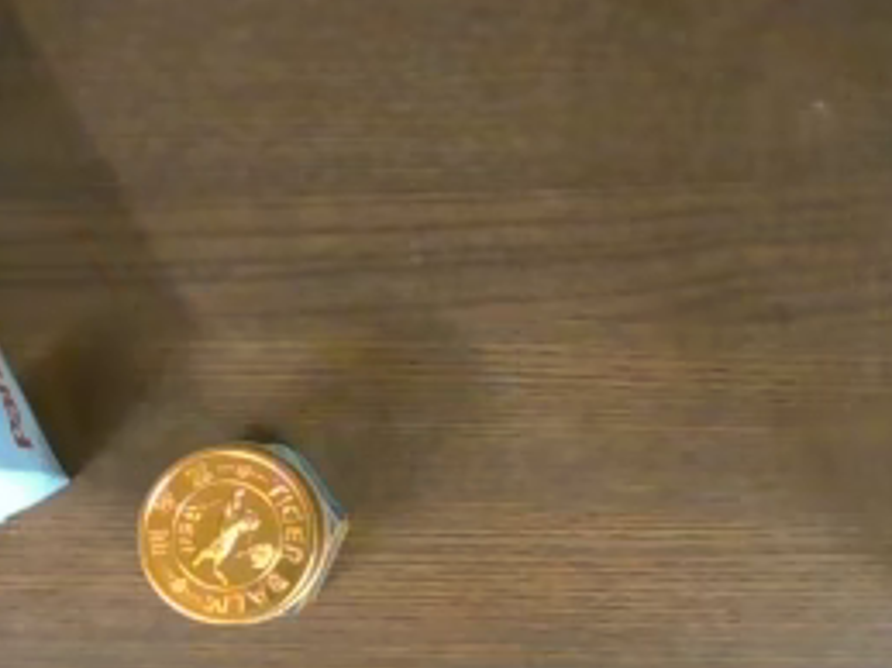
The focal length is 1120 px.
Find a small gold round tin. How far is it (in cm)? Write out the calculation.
Location: (239, 518)
Endpoints: (242, 445), (242, 624)
Span in pixels = 624 - 445 = 179 px
Actual span ≈ 3.8 cm
Distance from the camera = focal length · actual span / span in pixels = 1120 · 3.8 / 179 = 23.8 cm
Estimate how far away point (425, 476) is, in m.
0.29
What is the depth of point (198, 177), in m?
0.29
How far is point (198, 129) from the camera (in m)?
0.29
